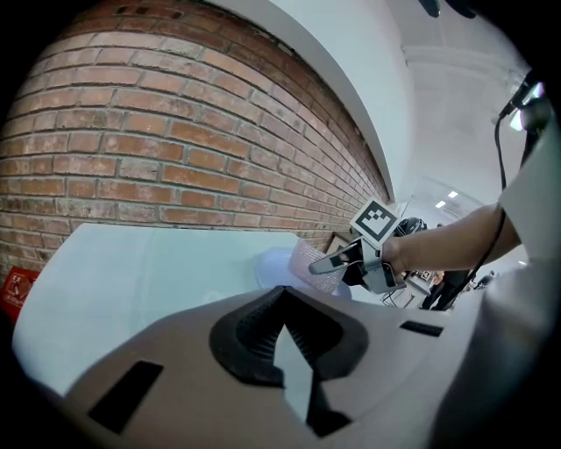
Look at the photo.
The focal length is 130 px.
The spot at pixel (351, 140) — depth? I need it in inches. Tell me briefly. The depth is 26.0 in.
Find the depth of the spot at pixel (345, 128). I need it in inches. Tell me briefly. 23.0 in, roughly.
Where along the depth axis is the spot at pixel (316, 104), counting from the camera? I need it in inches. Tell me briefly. About 16.8 in from the camera.
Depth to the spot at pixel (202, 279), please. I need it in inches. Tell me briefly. I'd estimate 9.0 in.
